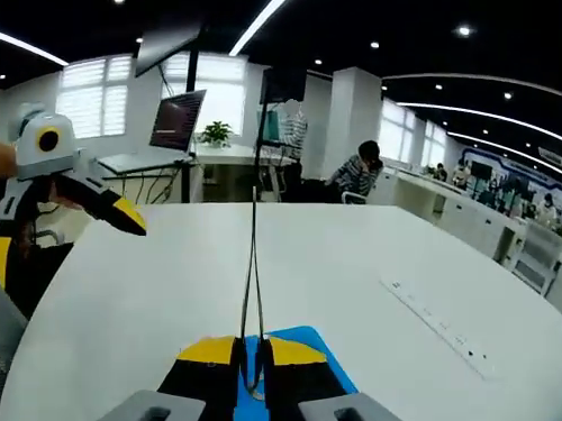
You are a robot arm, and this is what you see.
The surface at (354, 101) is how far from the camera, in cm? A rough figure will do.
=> Looking through the camera, the surface at (354, 101) is about 389 cm away.
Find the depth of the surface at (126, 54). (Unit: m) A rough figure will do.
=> The surface at (126, 54) has a depth from the camera of 3.08 m.
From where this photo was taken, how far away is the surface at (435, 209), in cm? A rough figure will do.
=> The surface at (435, 209) lies at roughly 347 cm from the camera.
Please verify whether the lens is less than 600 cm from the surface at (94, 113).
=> Yes.
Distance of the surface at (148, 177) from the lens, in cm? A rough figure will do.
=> In camera coordinates, the surface at (148, 177) has a depth of 368 cm.
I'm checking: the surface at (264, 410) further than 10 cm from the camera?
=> Yes.
